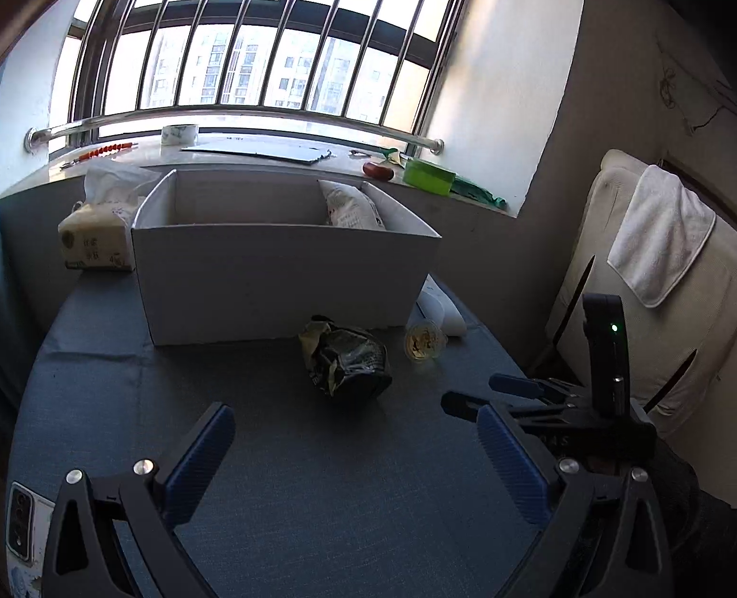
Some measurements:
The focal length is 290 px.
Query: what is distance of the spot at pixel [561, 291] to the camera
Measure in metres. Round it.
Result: 0.73 metres
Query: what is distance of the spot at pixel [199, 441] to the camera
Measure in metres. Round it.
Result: 0.07 metres
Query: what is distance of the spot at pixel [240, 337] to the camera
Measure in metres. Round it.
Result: 0.26 metres
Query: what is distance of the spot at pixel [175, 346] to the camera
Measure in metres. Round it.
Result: 0.23 metres
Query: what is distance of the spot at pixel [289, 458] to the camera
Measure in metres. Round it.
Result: 0.18 metres
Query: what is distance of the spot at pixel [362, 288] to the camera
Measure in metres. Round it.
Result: 0.28 metres
